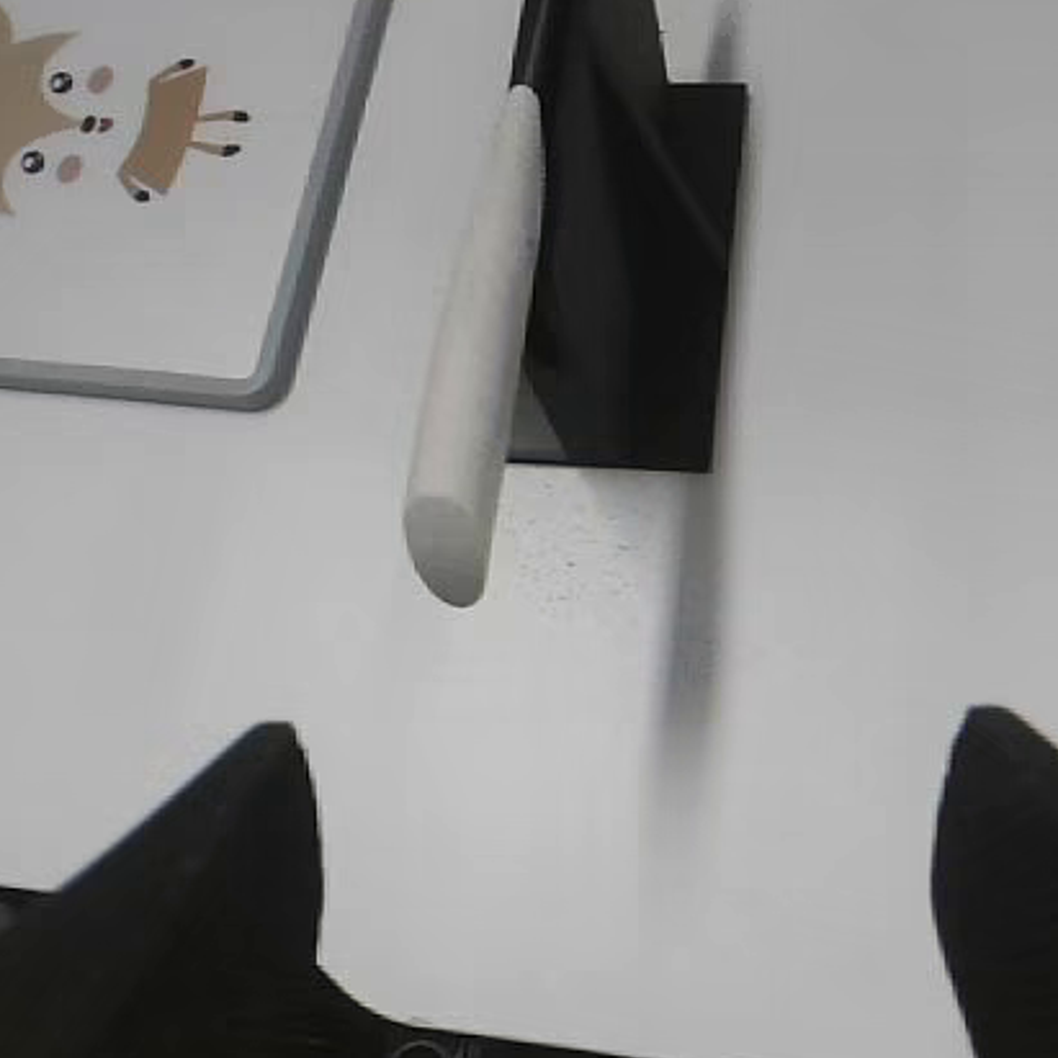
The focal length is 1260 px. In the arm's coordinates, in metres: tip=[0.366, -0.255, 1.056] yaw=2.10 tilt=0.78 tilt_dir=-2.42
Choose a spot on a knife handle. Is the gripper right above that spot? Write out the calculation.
Knife handle: at (472, 343)
Going straight down, the gripper lands at: (793, 935)
Error right in the image: about -0.058 m
Error up in the image: about 0.127 m
Image right, in the arm's axes = (cos(yaw), sin(yaw)) = (cos(2.10), sin(2.10)) = (-0.505, 0.863)
Image up, in the arm's axes = (-sin(yaw), cos(yaw)) = (-0.863, -0.505)
Move = error right * image right + error up * image up = -0.058 * (-0.505, 0.863) + 0.127 * (-0.863, -0.505) = (-0.080, -0.114) m
Goal = tip + move = (0.366, -0.255) + (-0.080, -0.114) = (0.286, -0.369) m
Distance to move = sqrt((-0.080)^2 + (-0.114)^2) = 0.139 m
Lined up (within 0.02 m)? 0.139 >= 0.02, so no
